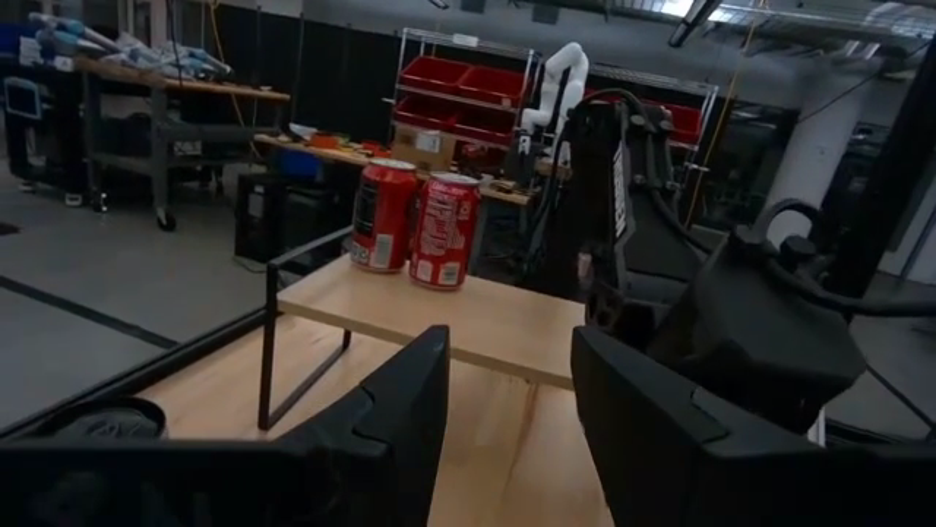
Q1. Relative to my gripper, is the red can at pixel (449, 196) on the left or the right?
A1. Left

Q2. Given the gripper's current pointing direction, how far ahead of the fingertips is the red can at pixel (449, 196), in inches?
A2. 15.4 inches

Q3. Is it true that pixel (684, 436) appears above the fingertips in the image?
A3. No

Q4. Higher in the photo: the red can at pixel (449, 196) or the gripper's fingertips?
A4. The red can at pixel (449, 196)

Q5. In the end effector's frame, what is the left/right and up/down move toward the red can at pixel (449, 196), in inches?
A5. Left: 1.3 inches; down: 1.7 inches

